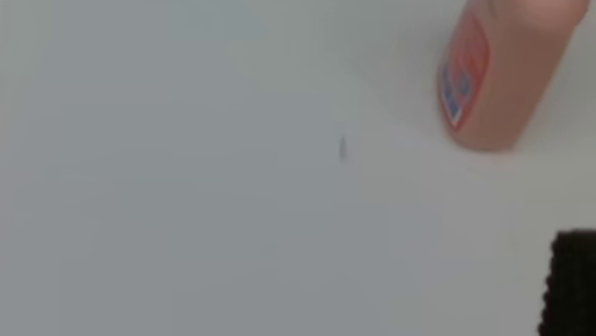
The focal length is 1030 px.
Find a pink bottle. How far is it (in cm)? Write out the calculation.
Pixel: (523, 12)
Edge pixels: (466, 6), (563, 48)
Size in the image = √((563 − 466)² + (48 − 6)²) = 106 px
Physical size ≈ 3.8 cm
Distance = focal length × physical size / size in the image = 1030 × 3.8 / 106 = 36.9 cm
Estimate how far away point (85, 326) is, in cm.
36.7
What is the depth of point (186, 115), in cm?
42.2
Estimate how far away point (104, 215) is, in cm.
39.3
